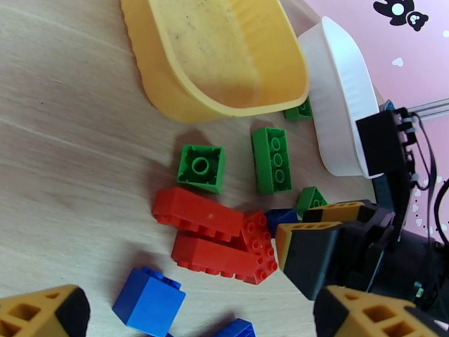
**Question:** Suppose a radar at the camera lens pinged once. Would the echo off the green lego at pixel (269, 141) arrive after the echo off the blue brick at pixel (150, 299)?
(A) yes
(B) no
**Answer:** (A) yes

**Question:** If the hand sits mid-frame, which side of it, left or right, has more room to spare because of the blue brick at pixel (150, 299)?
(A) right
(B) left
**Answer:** (A) right

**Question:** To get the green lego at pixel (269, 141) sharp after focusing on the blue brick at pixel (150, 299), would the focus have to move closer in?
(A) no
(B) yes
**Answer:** (A) no

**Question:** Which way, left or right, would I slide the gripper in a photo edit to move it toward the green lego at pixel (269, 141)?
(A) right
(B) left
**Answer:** (A) right

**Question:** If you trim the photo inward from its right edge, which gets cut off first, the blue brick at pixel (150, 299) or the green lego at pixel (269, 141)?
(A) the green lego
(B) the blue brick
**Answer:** (A) the green lego

